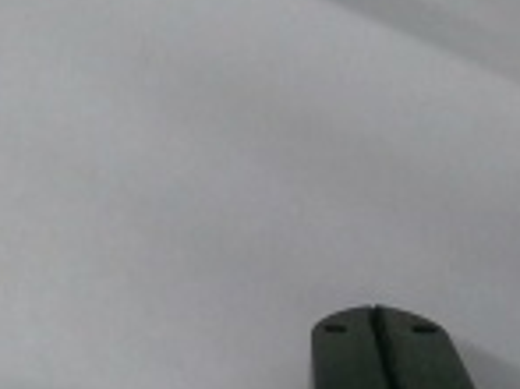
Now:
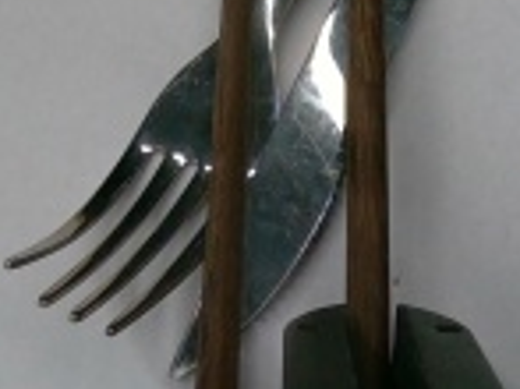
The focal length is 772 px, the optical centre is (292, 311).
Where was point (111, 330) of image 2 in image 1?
out of view
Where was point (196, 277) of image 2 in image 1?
out of view
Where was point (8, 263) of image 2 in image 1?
out of view
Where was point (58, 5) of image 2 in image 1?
out of view
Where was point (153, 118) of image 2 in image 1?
out of view
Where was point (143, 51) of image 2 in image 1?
out of view
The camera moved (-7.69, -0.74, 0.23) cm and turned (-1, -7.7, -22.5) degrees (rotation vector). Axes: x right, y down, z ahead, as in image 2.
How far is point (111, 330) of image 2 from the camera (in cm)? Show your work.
Same point in image 1: out of view, so can't triangulate
Estimated depth ≈ 12.2 cm
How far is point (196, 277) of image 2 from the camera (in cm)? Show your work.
Same point in image 1: out of view, so can't triangulate
Estimated depth ≈ 12.7 cm
